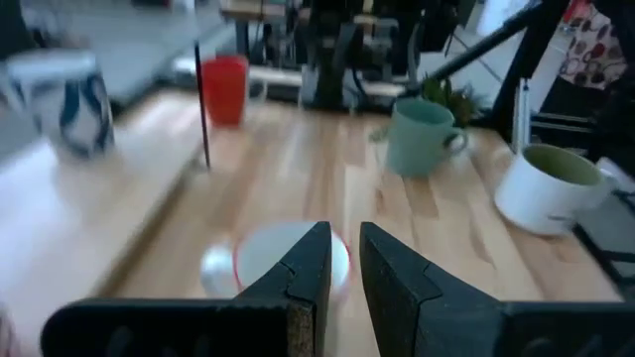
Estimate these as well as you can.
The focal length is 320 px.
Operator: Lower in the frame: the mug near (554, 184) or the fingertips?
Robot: The fingertips.
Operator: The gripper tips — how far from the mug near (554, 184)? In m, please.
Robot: 0.378 metres.
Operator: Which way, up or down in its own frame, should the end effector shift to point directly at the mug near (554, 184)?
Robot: Down.
